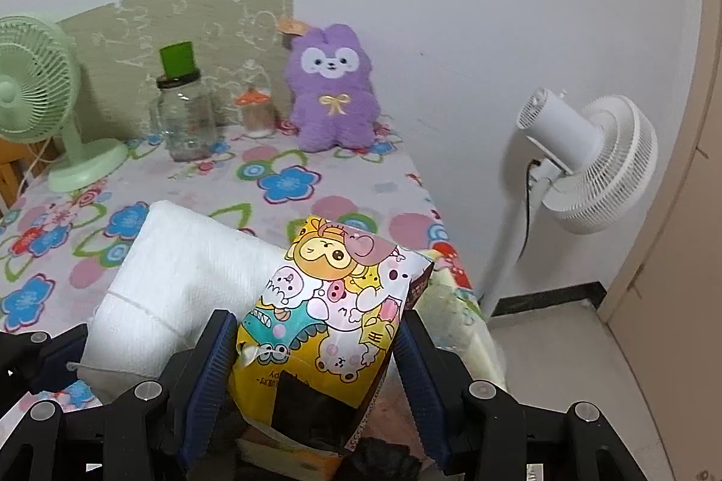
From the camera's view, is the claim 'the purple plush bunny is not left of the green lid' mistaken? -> No
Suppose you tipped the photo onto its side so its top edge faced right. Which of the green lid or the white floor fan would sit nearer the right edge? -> The green lid
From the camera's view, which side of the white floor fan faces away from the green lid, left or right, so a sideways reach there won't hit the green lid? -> Right
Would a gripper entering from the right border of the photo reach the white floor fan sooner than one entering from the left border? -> Yes
